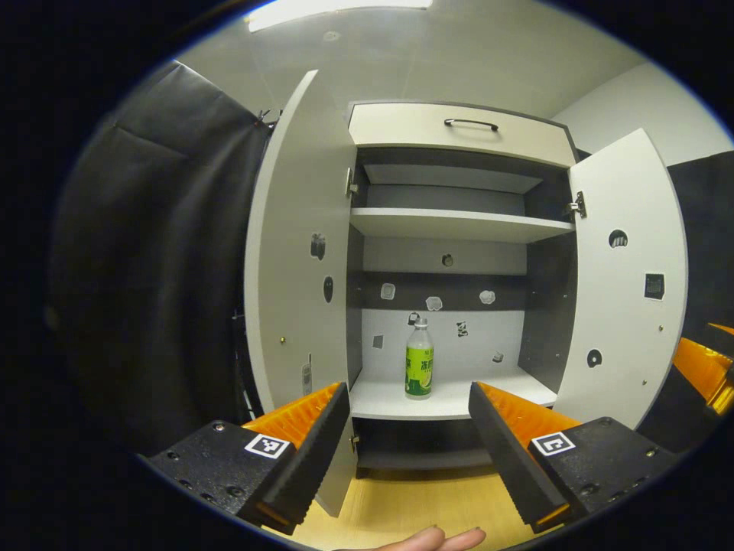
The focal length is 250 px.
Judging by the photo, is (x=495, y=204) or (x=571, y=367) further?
(x=495, y=204)

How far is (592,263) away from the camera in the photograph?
11.83 inches

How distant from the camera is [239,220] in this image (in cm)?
73.2

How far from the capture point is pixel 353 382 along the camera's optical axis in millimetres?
586

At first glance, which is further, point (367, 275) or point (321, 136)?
point (367, 275)

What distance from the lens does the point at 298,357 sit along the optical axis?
0.784 ft

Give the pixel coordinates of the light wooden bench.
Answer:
(409,505)

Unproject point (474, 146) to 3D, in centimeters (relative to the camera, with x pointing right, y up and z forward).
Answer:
(19.9, 29.4, 38.7)

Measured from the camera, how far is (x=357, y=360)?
0.606m

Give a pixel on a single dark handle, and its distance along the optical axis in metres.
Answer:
[470,122], 0.387 metres

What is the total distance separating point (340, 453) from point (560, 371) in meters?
0.500

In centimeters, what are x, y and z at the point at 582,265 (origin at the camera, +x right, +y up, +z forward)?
(40.8, 2.6, 33.4)

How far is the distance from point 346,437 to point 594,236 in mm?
653

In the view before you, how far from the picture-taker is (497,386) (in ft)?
1.655

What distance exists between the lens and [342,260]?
0.402 metres

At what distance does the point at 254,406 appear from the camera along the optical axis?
764mm

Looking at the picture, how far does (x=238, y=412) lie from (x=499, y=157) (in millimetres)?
1128

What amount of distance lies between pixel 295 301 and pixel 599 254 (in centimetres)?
48.2

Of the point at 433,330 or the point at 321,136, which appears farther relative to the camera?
the point at 433,330
